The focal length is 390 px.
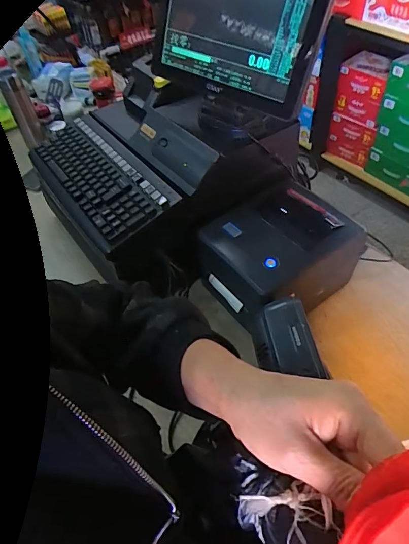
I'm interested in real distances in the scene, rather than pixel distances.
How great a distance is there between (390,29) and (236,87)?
1490 millimetres

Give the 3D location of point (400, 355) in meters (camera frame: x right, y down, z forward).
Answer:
(0.345, 0.147, 0.685)

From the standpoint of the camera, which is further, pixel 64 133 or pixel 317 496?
pixel 64 133

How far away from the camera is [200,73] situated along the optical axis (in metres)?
0.644

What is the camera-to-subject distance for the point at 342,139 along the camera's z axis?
2115 millimetres

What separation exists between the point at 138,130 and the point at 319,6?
390 millimetres

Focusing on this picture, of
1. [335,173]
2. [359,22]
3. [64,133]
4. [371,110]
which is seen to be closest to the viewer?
[64,133]

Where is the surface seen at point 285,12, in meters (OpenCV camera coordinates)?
(0.113, -0.363, 0.542)

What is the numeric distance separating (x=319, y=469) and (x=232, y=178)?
525 millimetres

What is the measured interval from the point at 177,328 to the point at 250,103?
1.406 feet

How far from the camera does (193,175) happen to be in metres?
0.651

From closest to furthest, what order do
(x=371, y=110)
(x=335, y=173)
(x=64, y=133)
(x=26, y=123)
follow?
(x=64, y=133) → (x=26, y=123) → (x=371, y=110) → (x=335, y=173)

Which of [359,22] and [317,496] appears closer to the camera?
[317,496]

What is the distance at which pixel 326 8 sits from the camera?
49.1 cm

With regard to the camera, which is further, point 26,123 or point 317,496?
point 26,123

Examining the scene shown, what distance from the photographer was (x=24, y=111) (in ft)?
3.439

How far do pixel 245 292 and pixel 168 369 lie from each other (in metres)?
0.319

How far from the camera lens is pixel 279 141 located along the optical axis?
724 millimetres

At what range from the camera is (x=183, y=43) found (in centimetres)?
64.6

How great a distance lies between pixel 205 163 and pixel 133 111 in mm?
308

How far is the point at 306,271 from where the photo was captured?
0.599 metres

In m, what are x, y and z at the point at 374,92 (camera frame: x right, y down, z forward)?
(0.810, -0.856, 1.850)

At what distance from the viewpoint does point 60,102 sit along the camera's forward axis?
1.241 meters
